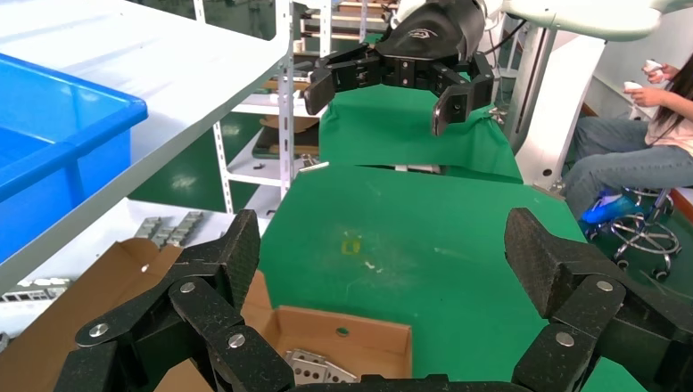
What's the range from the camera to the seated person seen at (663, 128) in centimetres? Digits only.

158.0

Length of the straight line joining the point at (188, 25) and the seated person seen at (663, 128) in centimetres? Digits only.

183.4

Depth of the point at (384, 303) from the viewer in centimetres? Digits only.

58.6

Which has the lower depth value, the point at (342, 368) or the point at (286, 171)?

point at (342, 368)

